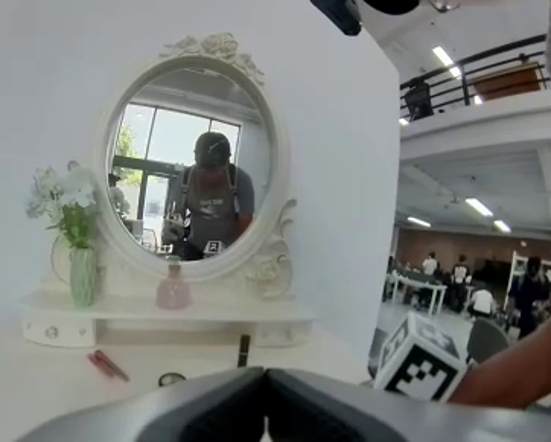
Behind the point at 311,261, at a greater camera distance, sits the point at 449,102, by 195.9 centimeters.
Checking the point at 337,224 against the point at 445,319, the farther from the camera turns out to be the point at 445,319.
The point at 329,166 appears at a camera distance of 83.0 centimeters.
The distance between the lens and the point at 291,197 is 72.2 centimeters.
